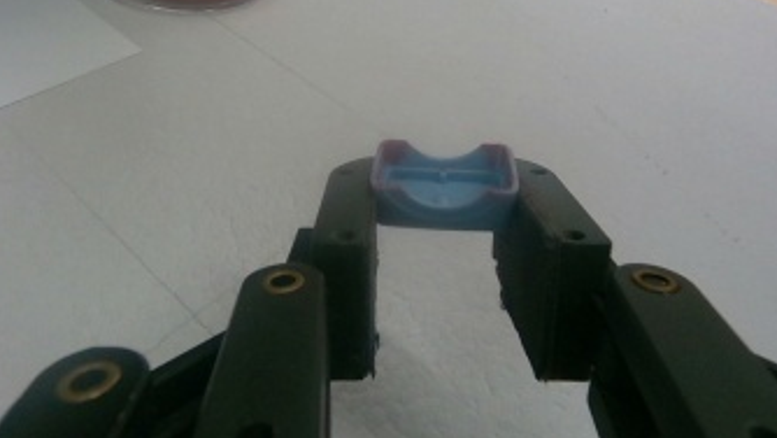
Q1. What would a ruler say the blue cap is, lengthwise, in cm? Digits only.
A1. 2.3

Q2. Checking: how far is the blue cap from my camera right now, in cm? Digits only.
A2. 8.3

Q3. Give your best guess for how wide the blue cap is. Report lengths in cm. Digits only.
A3. 1.2

